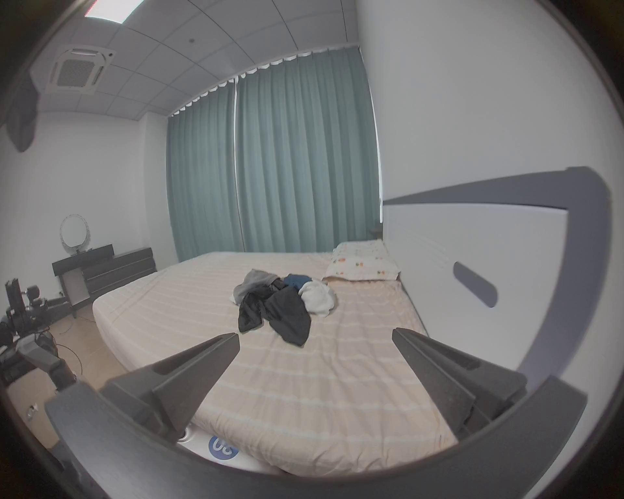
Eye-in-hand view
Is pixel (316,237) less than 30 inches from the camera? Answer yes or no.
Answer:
no
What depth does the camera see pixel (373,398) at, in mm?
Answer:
284 millimetres
